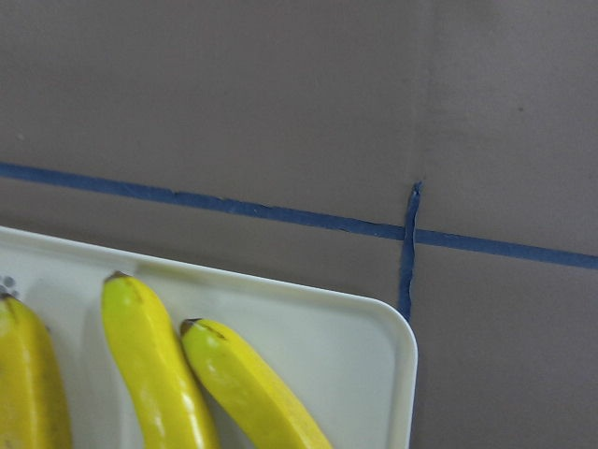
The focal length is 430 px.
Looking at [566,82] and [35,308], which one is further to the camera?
[566,82]

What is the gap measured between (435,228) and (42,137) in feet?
0.922

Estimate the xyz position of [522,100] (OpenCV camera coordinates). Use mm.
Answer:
(172, -97, 334)

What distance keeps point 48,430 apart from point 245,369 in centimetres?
11.6

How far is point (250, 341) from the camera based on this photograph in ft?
0.926

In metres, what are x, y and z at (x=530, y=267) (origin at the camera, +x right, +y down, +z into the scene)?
(0.164, 0.029, 0.309)

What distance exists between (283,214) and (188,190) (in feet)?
0.222

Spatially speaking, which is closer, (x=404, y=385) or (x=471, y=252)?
(x=404, y=385)

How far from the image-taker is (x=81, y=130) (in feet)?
0.989

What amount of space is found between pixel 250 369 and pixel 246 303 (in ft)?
0.170

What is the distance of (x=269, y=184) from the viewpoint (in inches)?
12.02

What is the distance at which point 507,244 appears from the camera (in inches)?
12.26

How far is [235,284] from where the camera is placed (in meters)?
0.286

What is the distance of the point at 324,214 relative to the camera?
30.4 centimetres

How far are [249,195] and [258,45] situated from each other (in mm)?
116

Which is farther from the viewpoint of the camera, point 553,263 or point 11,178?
point 553,263

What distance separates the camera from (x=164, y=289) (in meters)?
0.285

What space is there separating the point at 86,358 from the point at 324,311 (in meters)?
0.155

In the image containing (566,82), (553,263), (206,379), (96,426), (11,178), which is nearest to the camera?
(206,379)

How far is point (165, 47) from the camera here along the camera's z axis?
1.043 feet

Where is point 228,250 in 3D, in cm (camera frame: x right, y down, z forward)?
(-4.8, 1.6, 29.4)

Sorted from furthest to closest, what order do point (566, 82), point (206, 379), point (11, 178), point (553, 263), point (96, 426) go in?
1. point (566, 82)
2. point (553, 263)
3. point (11, 178)
4. point (96, 426)
5. point (206, 379)

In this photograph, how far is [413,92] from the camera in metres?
0.328
